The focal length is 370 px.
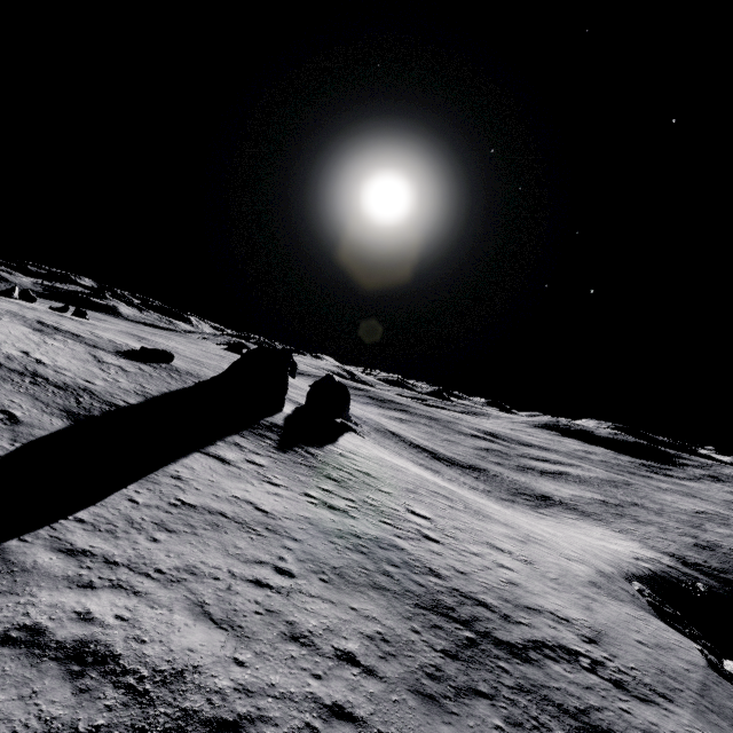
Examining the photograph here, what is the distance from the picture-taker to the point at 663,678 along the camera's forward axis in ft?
42.1

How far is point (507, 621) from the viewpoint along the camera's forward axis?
13.1m

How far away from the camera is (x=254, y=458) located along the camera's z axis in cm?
2133

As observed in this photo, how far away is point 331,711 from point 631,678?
11020mm

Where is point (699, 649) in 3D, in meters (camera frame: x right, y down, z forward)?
(14.57, 12.41, 16.05)

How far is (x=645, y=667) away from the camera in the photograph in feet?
43.2

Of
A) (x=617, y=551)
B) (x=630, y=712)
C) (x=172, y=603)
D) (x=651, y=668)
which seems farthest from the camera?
(x=617, y=551)

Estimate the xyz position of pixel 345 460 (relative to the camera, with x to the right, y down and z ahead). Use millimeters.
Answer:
(-1610, 7178, 27844)

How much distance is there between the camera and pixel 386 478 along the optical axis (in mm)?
27094

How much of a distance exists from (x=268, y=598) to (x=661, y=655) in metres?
15.7

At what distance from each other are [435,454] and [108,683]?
7374 centimetres

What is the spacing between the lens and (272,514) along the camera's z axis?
1509 cm

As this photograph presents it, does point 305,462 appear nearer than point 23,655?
No

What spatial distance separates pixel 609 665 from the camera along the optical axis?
12.5m

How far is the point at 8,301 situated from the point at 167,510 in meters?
53.4

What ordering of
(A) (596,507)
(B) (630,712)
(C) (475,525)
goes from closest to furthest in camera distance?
1. (B) (630,712)
2. (C) (475,525)
3. (A) (596,507)

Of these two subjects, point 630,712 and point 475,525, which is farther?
point 475,525

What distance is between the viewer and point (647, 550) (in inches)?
2072

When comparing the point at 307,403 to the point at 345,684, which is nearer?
the point at 345,684

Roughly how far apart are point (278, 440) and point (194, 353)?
1582 inches

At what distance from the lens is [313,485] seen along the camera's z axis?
2006 centimetres

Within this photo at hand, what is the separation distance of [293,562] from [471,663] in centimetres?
602

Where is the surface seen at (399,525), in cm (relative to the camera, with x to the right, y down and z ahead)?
(164, 795, 1836)
